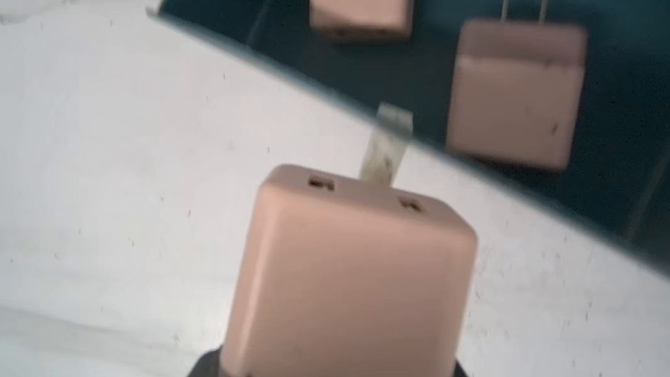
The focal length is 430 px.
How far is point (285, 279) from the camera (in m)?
0.08
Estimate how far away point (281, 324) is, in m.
0.08
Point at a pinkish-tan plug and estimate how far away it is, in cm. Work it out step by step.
Position in the image: (357, 264)
Edges: (234, 299), (455, 350)
Size in the image = sqrt((455 - 234)**2 + (350 - 299)**2) = 227 px
True size ~ 4.2 cm
Distance from the camera = focal length * true size / size in the image = 430 * 4.2 / 227 = 8.0 cm
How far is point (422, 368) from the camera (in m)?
0.08
